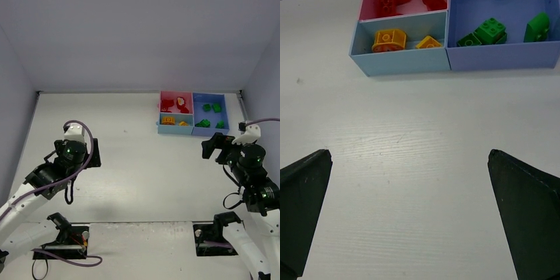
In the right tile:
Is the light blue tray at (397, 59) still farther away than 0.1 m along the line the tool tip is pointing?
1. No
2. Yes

2.

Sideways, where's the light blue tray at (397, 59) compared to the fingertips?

left: 2.0 cm

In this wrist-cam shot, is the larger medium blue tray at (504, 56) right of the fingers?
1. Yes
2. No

1.

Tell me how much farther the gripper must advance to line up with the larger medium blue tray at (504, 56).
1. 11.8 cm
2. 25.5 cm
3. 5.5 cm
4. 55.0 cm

2.

